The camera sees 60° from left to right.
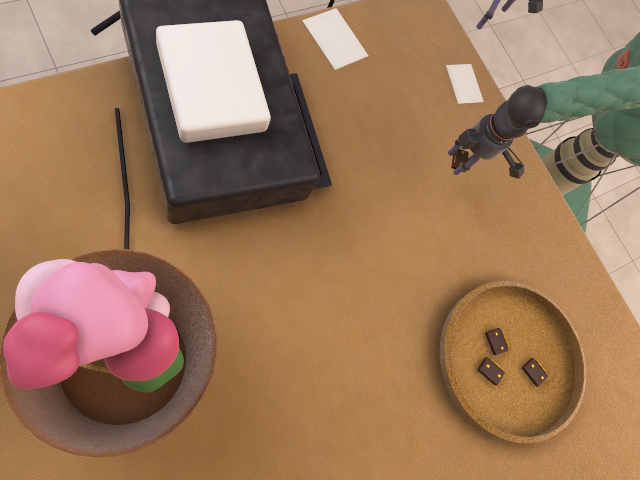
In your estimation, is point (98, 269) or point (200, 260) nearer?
point (98, 269)

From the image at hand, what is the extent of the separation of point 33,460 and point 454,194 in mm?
1057

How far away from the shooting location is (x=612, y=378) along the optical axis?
4.326 ft

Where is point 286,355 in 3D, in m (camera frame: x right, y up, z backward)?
(-0.069, -0.239, -1.139)

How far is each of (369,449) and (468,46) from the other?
3.599 ft

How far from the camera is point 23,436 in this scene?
0.98 meters

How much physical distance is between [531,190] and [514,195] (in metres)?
0.06

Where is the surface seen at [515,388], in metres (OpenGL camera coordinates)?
(0.441, -0.335, -1.239)

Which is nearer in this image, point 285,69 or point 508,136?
point 508,136

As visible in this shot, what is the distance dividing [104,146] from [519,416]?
108.3 cm

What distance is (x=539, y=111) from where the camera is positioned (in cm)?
101.6

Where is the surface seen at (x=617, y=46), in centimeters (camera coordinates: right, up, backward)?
(153.7, 100.0, -283.9)

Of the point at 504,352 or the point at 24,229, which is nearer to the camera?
the point at 24,229

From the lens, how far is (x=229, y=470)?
104.4 centimetres

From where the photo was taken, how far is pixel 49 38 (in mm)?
2060

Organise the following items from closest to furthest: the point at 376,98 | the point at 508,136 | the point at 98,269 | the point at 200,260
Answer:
the point at 98,269 → the point at 508,136 → the point at 200,260 → the point at 376,98

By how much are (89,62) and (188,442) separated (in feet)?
5.24

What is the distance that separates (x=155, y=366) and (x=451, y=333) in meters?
0.75

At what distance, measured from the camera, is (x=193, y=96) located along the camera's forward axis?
1.06m

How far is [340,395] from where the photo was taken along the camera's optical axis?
1.14m

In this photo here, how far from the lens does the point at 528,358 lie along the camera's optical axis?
4.168 feet

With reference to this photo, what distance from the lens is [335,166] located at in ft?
4.29

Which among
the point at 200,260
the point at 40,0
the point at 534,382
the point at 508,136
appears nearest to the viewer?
the point at 508,136
